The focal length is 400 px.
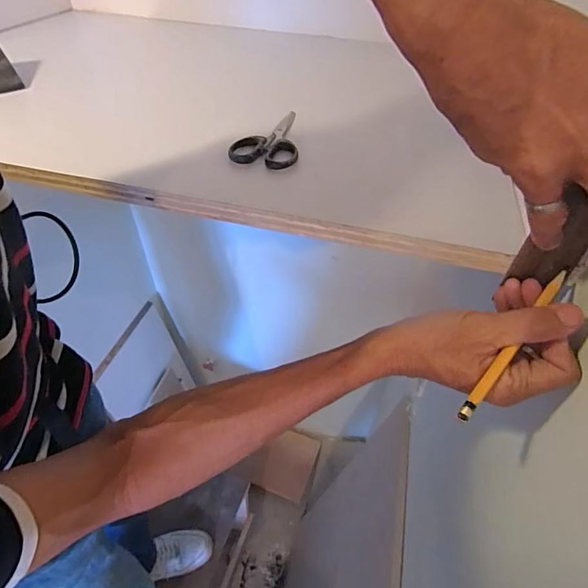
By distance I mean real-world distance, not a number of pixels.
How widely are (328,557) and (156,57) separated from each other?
139.4 centimetres

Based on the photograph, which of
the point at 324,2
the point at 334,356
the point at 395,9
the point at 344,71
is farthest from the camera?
the point at 344,71

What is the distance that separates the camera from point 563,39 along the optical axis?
0.189 meters

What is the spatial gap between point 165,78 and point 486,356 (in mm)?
829

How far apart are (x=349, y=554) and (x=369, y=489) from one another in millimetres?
260

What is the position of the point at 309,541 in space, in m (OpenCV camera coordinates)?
(0.052, 0.818, 1.323)

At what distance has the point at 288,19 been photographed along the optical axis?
690 mm

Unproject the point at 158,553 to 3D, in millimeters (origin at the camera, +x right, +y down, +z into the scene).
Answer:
(-345, 659, 1015)

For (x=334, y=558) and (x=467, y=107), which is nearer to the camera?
(x=467, y=107)

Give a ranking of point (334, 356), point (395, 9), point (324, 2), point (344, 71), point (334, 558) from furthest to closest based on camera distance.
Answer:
1. point (334, 558)
2. point (344, 71)
3. point (324, 2)
4. point (334, 356)
5. point (395, 9)

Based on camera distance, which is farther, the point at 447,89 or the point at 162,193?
the point at 162,193

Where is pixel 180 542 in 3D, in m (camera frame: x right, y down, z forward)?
(-0.298, 0.655, 1.054)

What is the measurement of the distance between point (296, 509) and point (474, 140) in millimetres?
1538

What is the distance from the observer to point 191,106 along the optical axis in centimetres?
84.8

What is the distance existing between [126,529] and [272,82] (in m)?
0.960

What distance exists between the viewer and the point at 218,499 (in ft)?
3.839

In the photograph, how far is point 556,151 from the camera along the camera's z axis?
20.0 cm

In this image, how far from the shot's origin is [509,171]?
0.710ft

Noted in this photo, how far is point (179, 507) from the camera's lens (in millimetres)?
1152

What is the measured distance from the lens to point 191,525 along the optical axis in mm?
1104

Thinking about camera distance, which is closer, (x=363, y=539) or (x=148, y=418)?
(x=148, y=418)

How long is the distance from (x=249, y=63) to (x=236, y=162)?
20.40 inches

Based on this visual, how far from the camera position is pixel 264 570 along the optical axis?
1.401 m
